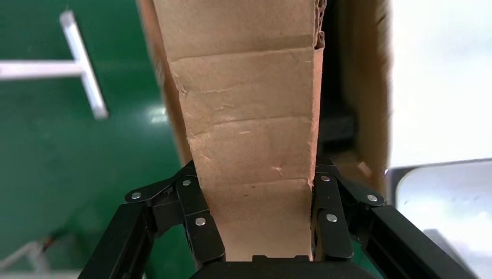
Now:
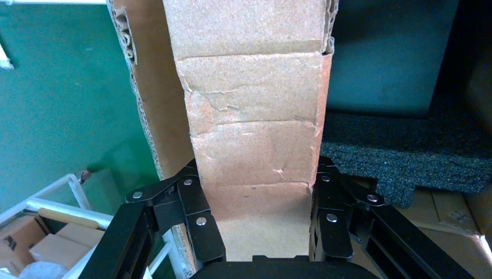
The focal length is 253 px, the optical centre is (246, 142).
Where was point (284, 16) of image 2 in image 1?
moved
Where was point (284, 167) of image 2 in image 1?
moved
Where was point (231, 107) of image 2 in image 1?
moved
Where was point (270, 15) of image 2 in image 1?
moved
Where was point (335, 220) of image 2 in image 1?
on the gripper
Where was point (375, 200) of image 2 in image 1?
on the gripper
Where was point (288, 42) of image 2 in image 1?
moved
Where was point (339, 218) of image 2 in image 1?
on the gripper
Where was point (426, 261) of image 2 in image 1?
on the gripper
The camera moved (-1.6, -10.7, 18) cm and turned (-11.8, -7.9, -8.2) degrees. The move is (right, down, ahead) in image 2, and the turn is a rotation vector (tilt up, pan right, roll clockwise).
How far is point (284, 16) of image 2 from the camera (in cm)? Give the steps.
In image 1: it moved, so can't triangulate
Depth by eye ~ 8.6 cm
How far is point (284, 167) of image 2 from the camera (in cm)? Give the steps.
In image 1: it moved, so can't triangulate
Depth by eye ~ 11.4 cm
